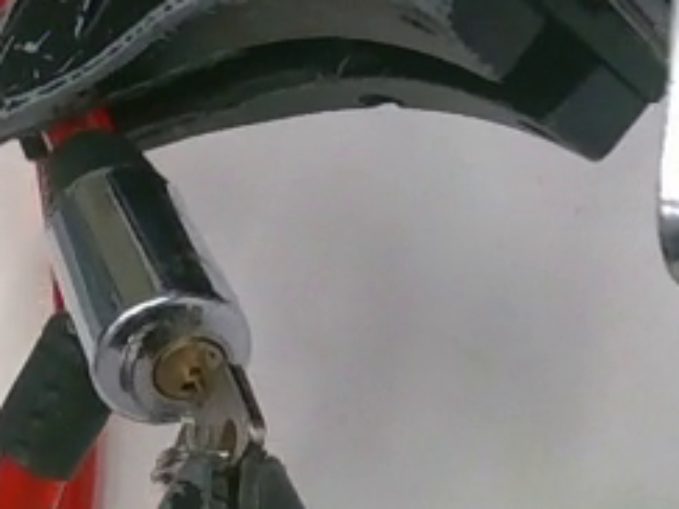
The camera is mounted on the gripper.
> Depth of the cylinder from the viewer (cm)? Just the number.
15.8
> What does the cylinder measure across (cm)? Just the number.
2.3
